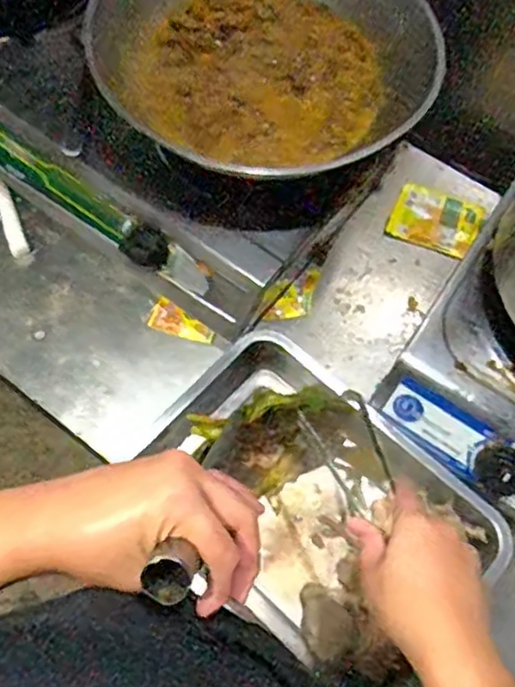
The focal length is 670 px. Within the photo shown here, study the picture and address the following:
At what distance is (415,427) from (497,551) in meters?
0.139

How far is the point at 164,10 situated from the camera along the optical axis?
77.6 cm

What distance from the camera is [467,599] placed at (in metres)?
0.418

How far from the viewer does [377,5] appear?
82.7 cm

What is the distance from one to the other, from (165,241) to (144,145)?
11.2 centimetres

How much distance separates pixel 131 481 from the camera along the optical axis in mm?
360

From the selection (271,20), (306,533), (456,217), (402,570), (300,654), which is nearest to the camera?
(402,570)

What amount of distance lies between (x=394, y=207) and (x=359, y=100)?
0.549 feet

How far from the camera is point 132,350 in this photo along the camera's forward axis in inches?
31.02

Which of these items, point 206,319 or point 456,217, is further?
point 456,217

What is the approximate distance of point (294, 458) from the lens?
71.4cm

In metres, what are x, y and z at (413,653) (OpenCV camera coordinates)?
(0.091, 0.181, 0.400)

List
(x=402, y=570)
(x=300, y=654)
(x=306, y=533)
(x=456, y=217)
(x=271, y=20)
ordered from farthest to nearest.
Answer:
1. (x=456, y=217)
2. (x=271, y=20)
3. (x=306, y=533)
4. (x=300, y=654)
5. (x=402, y=570)

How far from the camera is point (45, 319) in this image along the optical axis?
2.579 feet

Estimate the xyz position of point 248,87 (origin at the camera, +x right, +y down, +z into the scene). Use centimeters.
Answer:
(-1.1, -29.6, 76.4)

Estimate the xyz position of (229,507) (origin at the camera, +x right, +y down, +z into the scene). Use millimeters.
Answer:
(-16, 90, 367)

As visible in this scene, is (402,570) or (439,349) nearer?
(402,570)

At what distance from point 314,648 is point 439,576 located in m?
0.263

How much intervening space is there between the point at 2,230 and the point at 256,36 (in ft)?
1.285

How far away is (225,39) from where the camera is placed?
2.576 feet

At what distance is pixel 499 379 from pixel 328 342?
0.667ft

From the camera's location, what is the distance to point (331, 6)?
833 mm

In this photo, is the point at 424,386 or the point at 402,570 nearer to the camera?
the point at 402,570
